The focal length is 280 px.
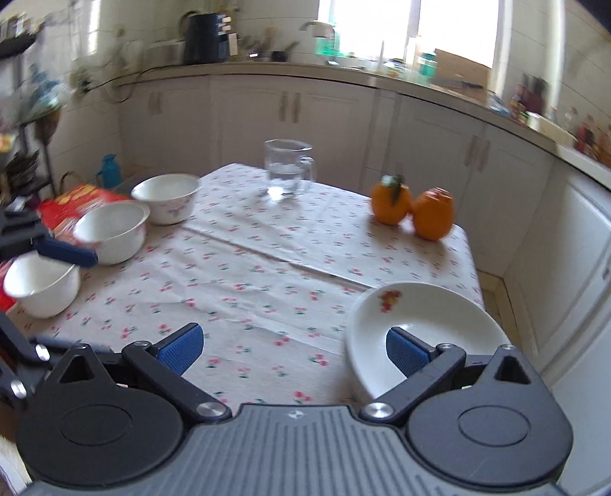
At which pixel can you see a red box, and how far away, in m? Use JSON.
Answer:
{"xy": [82, 196], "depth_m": 0.520}

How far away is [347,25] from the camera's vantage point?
1216 mm

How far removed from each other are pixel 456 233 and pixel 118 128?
1946 mm

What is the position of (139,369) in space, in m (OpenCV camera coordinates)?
(-0.049, 0.033, 0.074)

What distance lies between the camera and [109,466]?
0.100 feet

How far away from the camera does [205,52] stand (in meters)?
1.084

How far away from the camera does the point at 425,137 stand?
3.234 ft

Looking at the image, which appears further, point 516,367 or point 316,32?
point 316,32

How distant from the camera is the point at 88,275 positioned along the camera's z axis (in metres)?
0.296

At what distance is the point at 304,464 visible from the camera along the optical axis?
1.50 inches

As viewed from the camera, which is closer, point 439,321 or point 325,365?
point 325,365

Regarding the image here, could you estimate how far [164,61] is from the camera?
3.971 ft

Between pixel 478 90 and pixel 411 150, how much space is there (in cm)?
64.0

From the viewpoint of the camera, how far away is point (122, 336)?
24.0 centimetres

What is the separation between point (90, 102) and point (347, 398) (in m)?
1.899

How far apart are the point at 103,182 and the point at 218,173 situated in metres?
1.248

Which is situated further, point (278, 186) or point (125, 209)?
point (278, 186)

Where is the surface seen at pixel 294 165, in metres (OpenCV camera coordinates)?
(-0.004, -0.172, 0.484)
